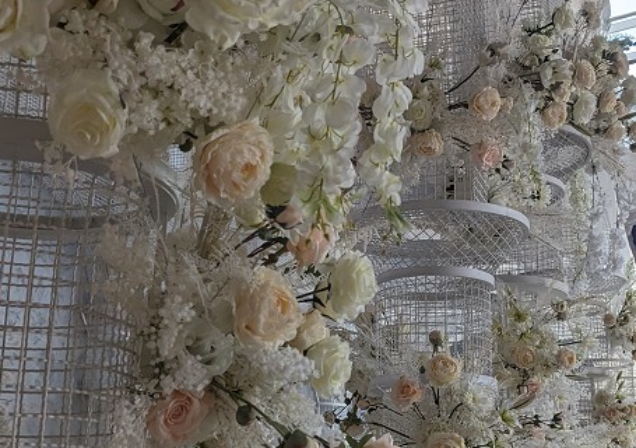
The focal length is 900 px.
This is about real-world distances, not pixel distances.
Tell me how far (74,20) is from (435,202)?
1.79 meters

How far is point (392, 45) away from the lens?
4.68ft

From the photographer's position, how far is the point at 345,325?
2615mm

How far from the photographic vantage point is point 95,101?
103 centimetres

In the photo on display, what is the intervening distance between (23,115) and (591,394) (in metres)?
3.46

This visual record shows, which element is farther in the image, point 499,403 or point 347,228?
point 499,403

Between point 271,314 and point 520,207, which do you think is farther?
point 520,207

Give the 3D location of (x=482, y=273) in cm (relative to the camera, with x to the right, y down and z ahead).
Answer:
(53, 16, 290)

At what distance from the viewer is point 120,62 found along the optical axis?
107cm

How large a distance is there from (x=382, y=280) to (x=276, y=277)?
1.83 metres

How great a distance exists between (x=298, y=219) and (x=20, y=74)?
0.41m

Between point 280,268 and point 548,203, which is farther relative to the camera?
point 548,203

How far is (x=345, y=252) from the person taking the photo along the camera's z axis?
137 centimetres

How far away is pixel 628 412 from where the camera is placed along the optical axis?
3626 millimetres

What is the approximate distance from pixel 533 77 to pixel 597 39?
15.4 inches

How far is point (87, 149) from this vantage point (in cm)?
103

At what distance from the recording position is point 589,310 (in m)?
3.52

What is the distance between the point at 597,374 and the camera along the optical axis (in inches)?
178

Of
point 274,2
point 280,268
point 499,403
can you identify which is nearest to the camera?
point 274,2

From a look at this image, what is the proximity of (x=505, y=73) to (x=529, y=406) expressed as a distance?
1.05m

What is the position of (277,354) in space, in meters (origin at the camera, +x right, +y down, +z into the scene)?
(-0.05, 0.17, 1.18)

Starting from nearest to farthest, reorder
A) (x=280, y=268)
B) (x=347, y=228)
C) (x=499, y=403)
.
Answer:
(x=280, y=268) < (x=347, y=228) < (x=499, y=403)

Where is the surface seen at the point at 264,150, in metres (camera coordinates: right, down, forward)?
(-0.07, -0.09, 1.12)
